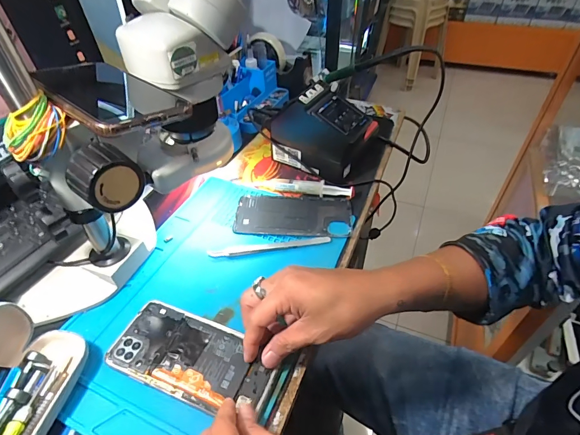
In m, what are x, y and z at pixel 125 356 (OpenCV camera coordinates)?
(-0.154, 0.130, 0.334)

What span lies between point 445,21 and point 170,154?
257.8 cm

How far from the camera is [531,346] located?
608 mm

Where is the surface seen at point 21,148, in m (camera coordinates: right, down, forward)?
(-0.212, -0.054, 0.281)

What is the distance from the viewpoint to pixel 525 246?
368mm

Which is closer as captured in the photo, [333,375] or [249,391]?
[249,391]

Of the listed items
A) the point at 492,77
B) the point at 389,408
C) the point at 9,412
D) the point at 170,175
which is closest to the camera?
the point at 9,412

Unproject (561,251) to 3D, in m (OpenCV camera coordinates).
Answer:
(0.264, 0.034, 0.347)

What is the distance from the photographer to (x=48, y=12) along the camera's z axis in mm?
402

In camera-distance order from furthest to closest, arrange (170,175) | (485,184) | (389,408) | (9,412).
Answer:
(485,184) → (389,408) → (170,175) → (9,412)

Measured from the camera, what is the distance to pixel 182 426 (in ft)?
0.982

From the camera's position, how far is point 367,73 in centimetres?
232.0

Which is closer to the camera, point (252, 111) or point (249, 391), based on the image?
point (249, 391)

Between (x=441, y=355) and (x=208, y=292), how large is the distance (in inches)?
12.91

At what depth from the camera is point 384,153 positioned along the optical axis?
0.588m

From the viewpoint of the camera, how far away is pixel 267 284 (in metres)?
0.330

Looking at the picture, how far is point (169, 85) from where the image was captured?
1.075 ft

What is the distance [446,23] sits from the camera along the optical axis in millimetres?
2356

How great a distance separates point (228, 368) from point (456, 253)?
25.4 centimetres

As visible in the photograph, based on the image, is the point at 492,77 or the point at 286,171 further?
the point at 492,77

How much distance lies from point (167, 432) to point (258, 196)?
0.301 meters

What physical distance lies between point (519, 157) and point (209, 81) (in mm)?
780
